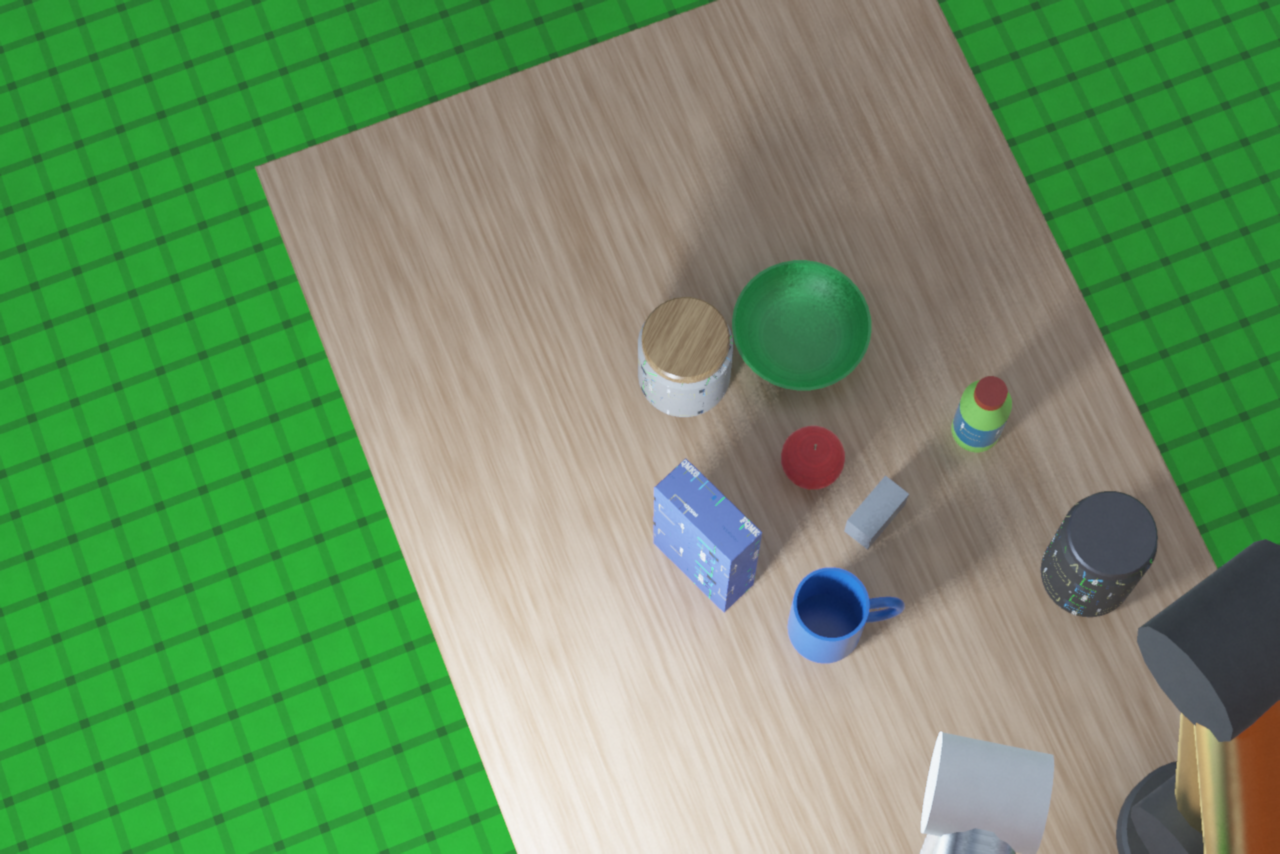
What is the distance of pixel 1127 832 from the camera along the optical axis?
7.118ft

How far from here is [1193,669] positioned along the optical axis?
173.8cm

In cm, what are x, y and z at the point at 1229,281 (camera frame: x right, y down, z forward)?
(77.7, -19.2, 317.4)

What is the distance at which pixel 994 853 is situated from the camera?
1.598 metres

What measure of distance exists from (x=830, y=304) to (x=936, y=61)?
0.293 metres

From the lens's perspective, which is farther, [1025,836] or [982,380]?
[982,380]

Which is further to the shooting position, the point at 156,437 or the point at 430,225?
the point at 156,437

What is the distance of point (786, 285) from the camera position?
2.361m

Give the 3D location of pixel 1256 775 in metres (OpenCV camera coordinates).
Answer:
(0.456, 0.258, 1.781)

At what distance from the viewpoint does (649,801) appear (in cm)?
221.4

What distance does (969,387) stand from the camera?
2255mm

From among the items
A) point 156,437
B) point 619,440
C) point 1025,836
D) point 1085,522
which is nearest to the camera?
point 1025,836

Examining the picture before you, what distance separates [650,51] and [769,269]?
0.281 m

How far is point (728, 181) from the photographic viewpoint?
241.2 centimetres

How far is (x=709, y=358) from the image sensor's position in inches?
88.19

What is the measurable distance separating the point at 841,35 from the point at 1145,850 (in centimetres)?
87.3

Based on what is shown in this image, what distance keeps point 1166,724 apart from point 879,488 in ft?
1.128
